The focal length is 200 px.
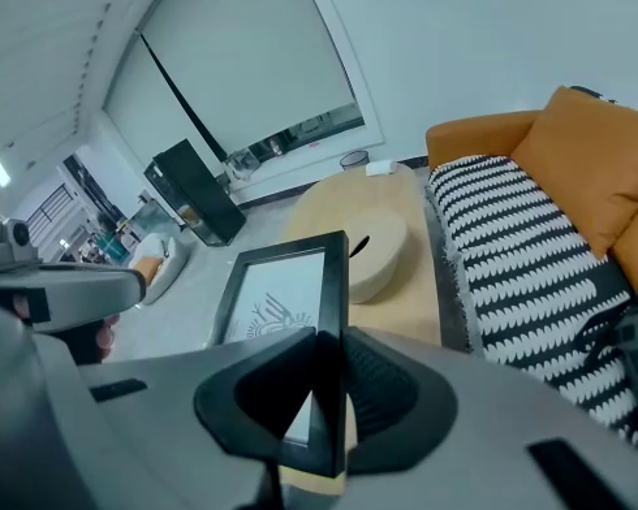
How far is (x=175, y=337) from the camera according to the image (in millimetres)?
1421

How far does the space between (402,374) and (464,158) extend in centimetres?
87.1

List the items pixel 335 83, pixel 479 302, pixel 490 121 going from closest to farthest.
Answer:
pixel 479 302
pixel 490 121
pixel 335 83

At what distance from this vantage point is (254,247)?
1.70 meters

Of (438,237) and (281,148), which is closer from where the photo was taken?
(438,237)

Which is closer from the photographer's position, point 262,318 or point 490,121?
point 262,318

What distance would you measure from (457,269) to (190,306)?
193.2cm

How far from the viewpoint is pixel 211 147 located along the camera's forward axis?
1.98 m

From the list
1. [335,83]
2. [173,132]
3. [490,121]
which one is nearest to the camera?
[490,121]

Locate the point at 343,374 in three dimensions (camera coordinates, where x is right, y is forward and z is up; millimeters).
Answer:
(13, 105, -69)

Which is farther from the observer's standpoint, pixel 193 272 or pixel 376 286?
pixel 193 272

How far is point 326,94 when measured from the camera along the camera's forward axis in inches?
48.70

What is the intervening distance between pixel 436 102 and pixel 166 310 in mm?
2935

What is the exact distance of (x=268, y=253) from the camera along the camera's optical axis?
153 millimetres

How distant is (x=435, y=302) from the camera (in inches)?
12.86

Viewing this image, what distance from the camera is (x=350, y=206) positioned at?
2.093 ft

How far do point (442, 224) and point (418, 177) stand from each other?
90.2cm

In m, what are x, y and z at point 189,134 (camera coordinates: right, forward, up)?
(-1.586, 1.877, 1.407)

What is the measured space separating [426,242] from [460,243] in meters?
0.15

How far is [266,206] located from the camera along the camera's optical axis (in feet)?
7.10

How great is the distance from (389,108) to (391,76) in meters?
0.22

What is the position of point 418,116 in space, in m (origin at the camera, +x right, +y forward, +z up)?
(0.681, 1.056, 0.943)

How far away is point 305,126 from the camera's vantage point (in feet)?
5.67
